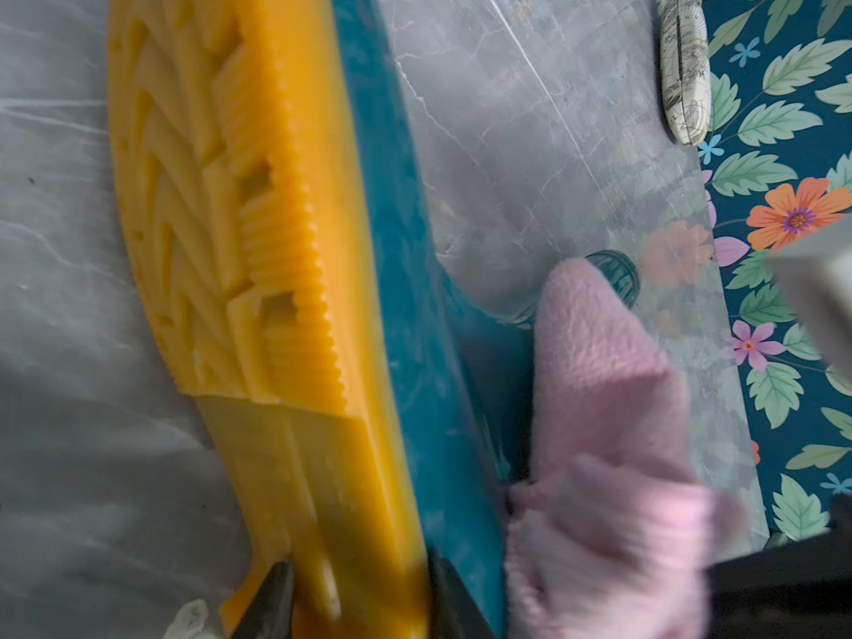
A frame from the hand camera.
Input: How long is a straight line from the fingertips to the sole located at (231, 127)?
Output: Approximately 9.2 cm
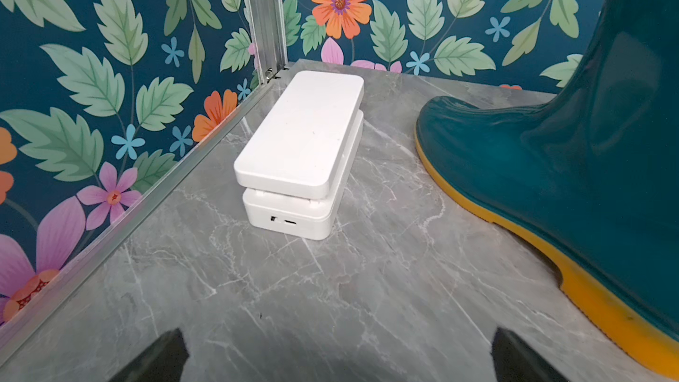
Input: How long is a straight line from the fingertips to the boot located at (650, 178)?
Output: Approximately 16.5 cm
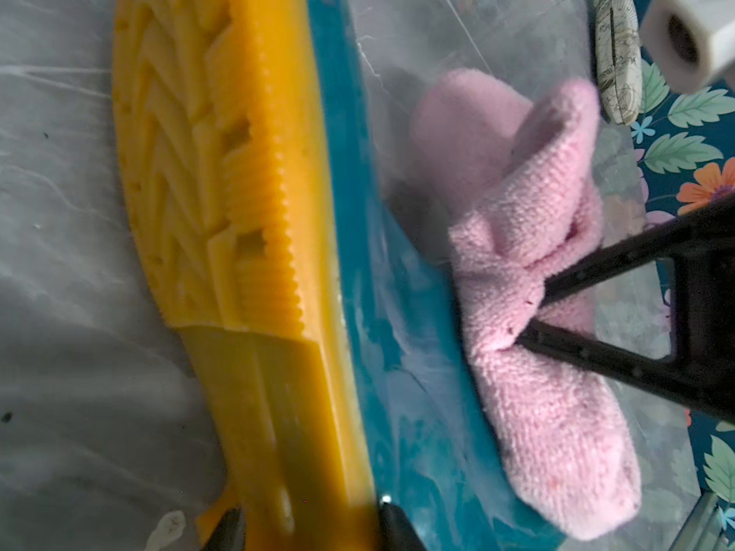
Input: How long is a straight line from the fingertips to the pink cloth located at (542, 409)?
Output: Approximately 10.5 cm
